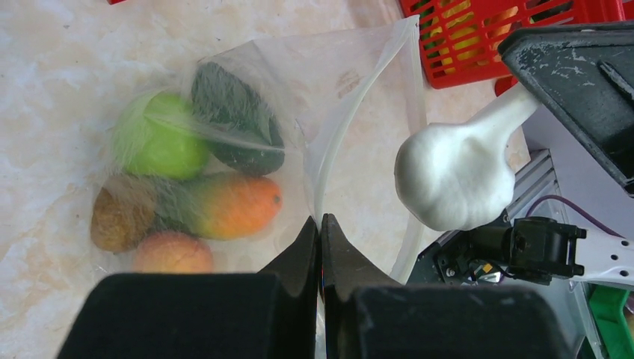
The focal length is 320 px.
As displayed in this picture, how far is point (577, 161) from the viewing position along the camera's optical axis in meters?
0.66

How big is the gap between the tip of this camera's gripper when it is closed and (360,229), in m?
0.29

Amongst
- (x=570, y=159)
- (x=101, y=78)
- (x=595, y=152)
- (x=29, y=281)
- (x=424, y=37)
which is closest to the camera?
(x=595, y=152)

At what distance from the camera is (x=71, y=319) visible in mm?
272

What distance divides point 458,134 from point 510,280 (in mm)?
522

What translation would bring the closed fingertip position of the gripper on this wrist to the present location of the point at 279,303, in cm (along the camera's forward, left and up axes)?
(-11.4, 0.5, 0.6)

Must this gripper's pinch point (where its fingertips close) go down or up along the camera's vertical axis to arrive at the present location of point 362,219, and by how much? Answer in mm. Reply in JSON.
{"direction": "down", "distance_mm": 34}

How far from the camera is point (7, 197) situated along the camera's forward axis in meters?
0.26

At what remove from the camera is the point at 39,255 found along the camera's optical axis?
0.862 ft

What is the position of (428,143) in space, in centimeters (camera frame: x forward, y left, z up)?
(15.9, -5.2, 1.8)

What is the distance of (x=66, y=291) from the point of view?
271mm

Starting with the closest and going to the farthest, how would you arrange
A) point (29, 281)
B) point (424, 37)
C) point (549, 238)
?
point (29, 281) < point (549, 238) < point (424, 37)

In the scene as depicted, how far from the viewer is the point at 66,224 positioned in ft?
0.90

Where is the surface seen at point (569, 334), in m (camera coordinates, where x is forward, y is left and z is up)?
(0.701, -0.543, -0.341)

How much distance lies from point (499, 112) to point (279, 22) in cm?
30.6

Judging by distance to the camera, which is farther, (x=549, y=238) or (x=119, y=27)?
(x=549, y=238)

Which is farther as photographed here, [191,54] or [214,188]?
[191,54]

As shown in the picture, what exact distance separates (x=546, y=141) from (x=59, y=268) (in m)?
0.84

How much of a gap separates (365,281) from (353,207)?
1.146ft

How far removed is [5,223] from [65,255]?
0.05 metres

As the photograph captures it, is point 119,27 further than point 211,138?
Yes

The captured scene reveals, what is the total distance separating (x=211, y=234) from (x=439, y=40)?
0.40m

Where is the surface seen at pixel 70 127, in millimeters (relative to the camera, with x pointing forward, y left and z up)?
(277, 218, 45)

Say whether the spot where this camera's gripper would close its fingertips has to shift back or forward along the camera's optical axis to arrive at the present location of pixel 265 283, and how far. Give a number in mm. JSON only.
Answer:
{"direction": "back", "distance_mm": 115}

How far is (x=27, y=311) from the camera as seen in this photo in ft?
0.85

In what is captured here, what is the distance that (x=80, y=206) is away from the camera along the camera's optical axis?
278mm

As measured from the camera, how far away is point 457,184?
160 millimetres
